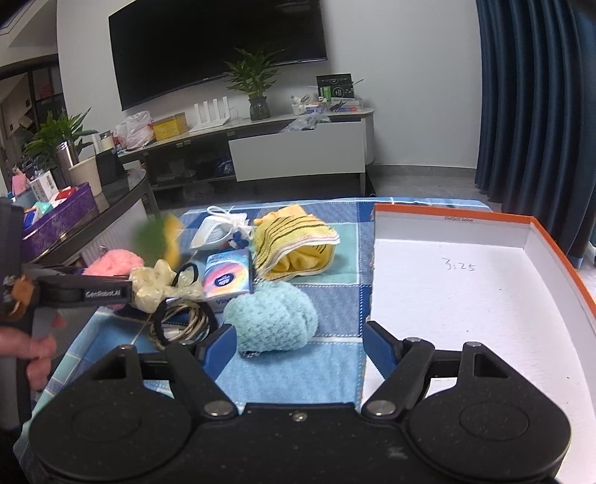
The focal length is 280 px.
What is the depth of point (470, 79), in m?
1.08
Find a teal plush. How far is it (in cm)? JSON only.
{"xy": [278, 316], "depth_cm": 19.6}
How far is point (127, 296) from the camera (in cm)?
19.7
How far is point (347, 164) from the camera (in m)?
1.12
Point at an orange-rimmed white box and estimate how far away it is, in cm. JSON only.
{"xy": [458, 276], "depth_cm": 26.0}
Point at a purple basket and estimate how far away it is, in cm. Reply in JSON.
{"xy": [71, 216], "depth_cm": 40.0}
